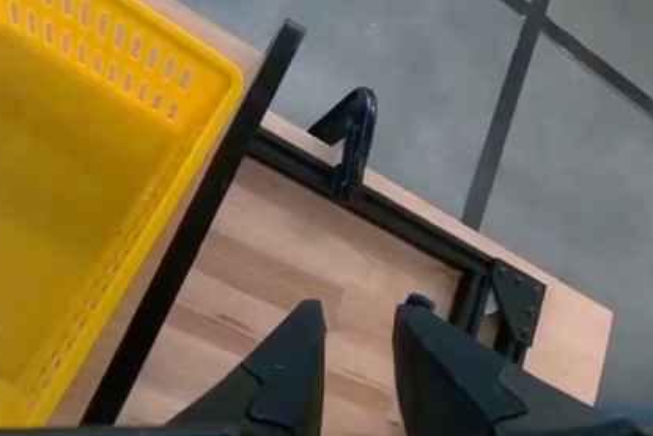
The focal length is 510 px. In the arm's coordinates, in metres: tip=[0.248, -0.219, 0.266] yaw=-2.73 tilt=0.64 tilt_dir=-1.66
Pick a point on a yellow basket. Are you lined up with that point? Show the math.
Yellow basket: pixel (18, 107)
Where the gripper would land if lowered vertically: (197, 327)
Gap right in the image ≈ -0.097 m
Gap up in the image ≈ 0.088 m
Image right, in the arm's axes = (cos(yaw), sin(yaw)) = (cos(-2.73), sin(-2.73)) = (-0.916, -0.400)
Image up, in the arm's axes = (-sin(yaw), cos(yaw)) = (0.400, -0.916)
Move = gap right × image right + gap up × image up = -0.097 × (-0.916, -0.400) + 0.088 × (0.400, -0.916) = (0.124, -0.042) m
New position = tip + move = (0.248, -0.219) + (0.124, -0.042) = (0.372, -0.261) m
Length of the move = √(0.124² + (-0.042)²) = 0.131 m
Lined up (within 0.02 m)? 0.131 ≥ 0.02, so no
